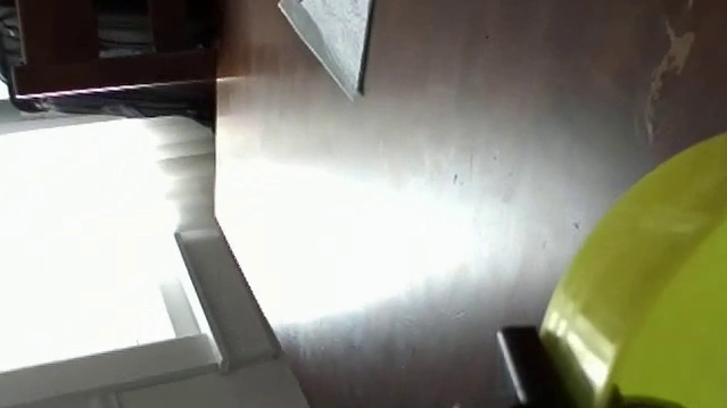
Query: Which one is deeper in the image, the point at (368, 59) or the point at (627, 43)?
1. the point at (368, 59) 2. the point at (627, 43)
Result: 1. the point at (368, 59)
Query: Which one is deeper in the image, the point at (71, 248) or the point at (449, 405)?
1. the point at (449, 405) 2. the point at (71, 248)
Result: 2. the point at (71, 248)
Query: Which one is deeper in the image, the point at (50, 180) or the point at (267, 110)?
1. the point at (50, 180) 2. the point at (267, 110)
Result: 1. the point at (50, 180)
